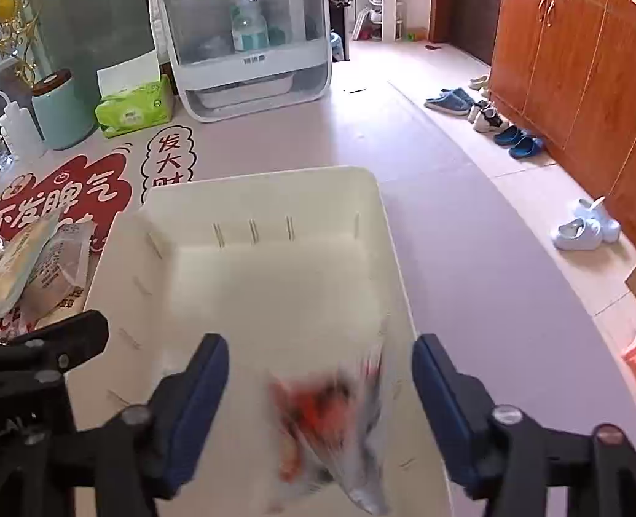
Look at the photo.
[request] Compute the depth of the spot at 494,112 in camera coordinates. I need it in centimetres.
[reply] 174.5 centimetres
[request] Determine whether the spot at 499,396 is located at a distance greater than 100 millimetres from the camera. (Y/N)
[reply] Y
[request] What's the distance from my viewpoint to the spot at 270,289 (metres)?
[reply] 0.355 metres
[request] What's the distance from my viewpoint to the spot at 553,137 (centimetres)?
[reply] 154.7 centimetres
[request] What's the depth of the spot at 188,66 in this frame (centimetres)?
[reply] 47.1 centimetres
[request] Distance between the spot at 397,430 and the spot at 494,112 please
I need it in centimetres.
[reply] 195.8 centimetres
